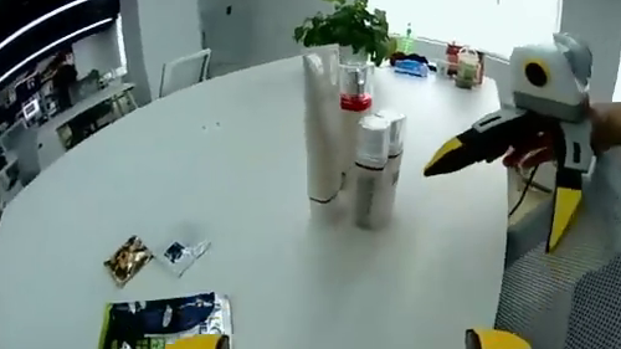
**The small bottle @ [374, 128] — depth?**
8.7 in

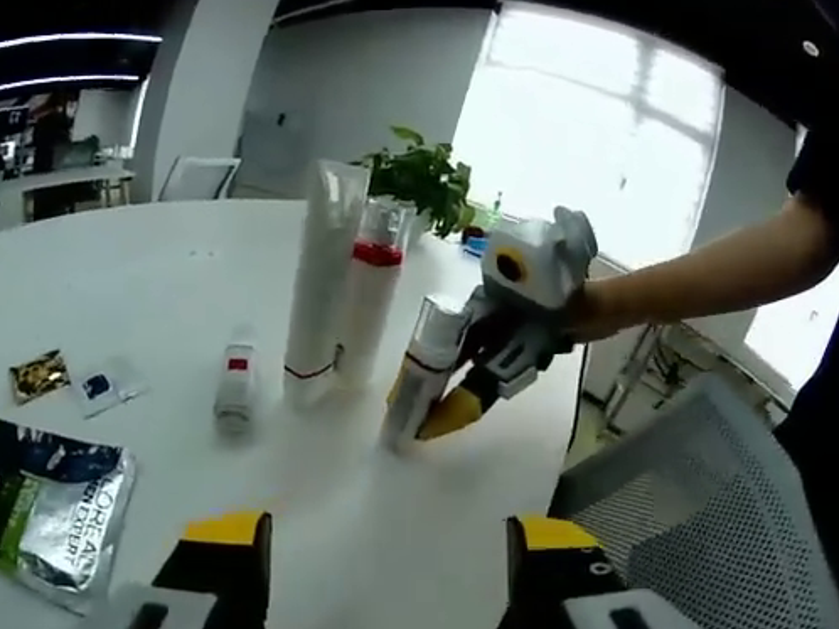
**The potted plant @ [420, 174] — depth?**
34.5 in

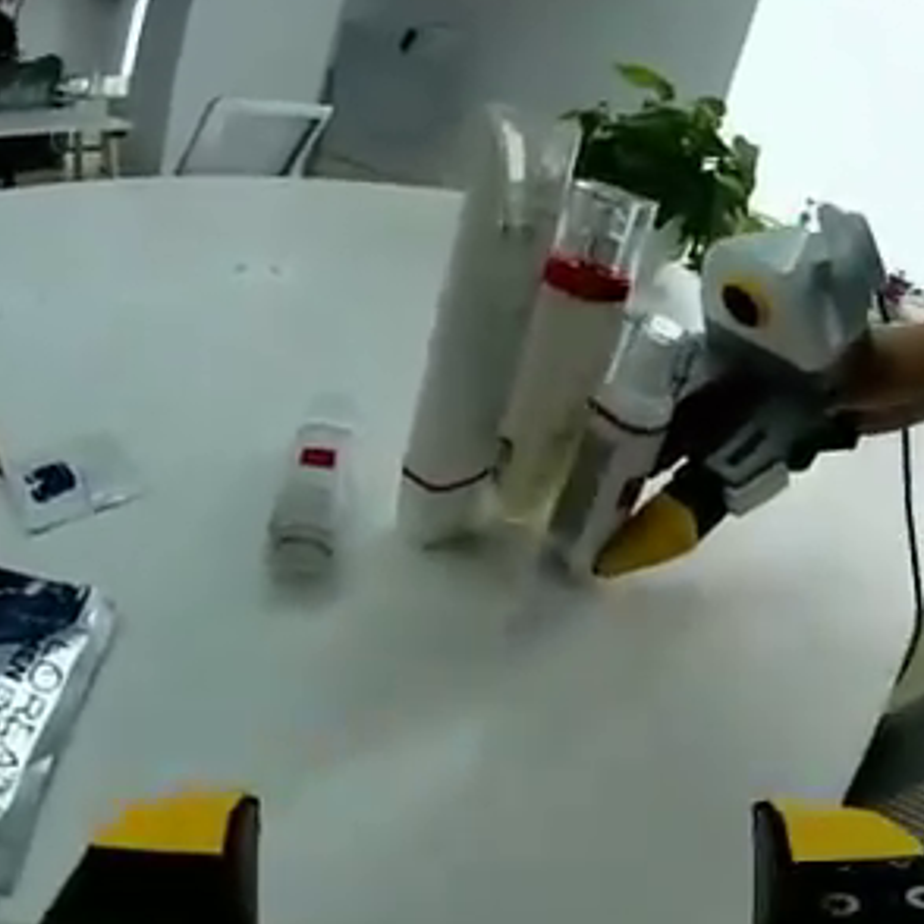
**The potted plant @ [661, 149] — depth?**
33.6 in

